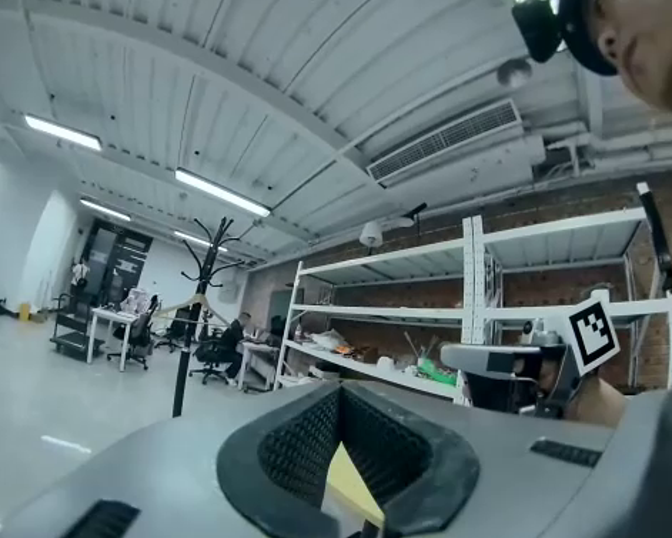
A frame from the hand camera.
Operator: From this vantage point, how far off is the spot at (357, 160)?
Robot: roughly 6.2 ft
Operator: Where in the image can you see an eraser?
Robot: no eraser visible
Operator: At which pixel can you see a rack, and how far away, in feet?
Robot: (190, 330), 3.2 ft
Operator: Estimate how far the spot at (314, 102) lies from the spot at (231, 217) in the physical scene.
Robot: roughly 9.7 ft
